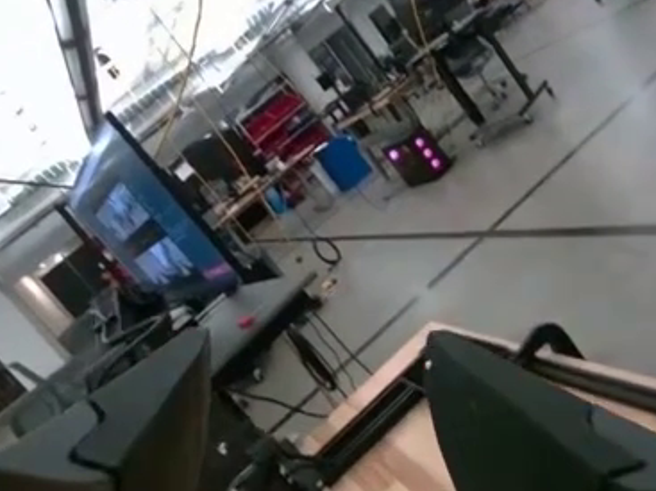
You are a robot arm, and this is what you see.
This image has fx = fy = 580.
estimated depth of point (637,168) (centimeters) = 343
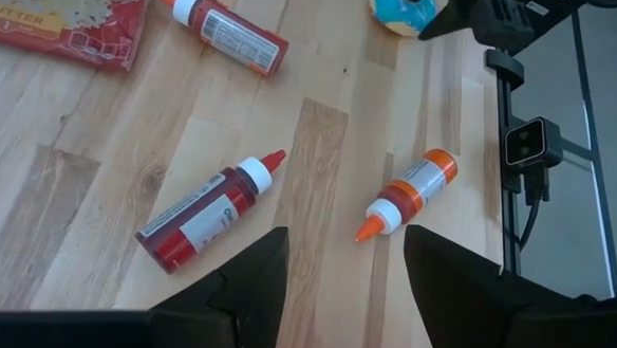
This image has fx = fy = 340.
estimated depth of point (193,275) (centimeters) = 24
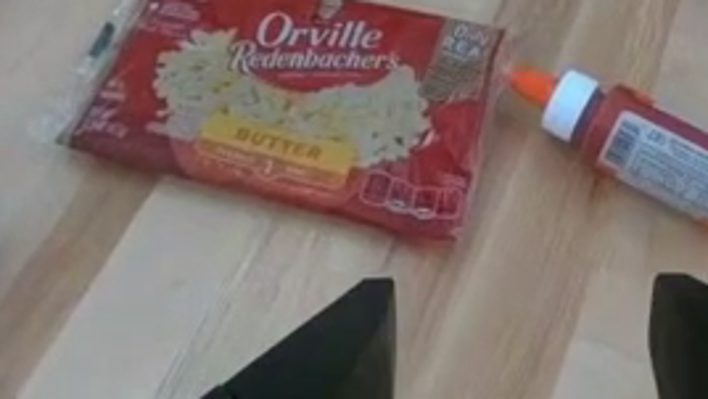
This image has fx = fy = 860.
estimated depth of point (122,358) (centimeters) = 32
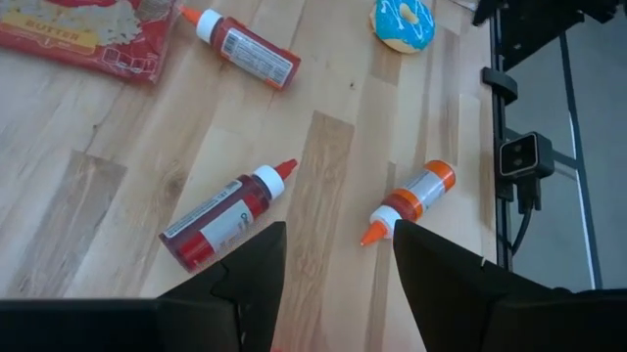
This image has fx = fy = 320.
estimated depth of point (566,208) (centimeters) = 173
